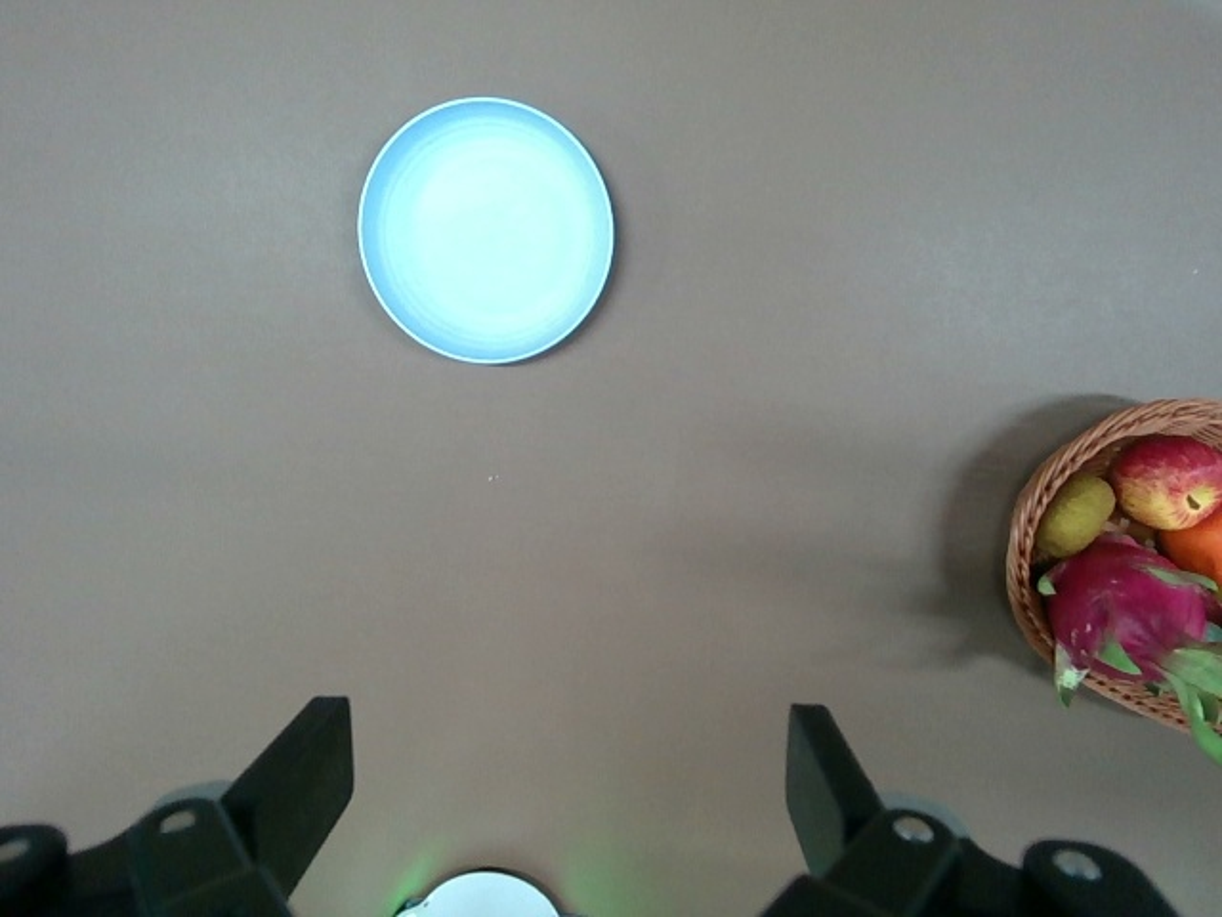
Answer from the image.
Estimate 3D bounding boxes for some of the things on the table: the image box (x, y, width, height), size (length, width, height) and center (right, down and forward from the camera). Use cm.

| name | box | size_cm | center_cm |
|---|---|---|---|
| light blue plate | [359, 97, 256, 266] | [19.4, 18.9, 1.8] | [-9.6, -17.5, 58.4] |

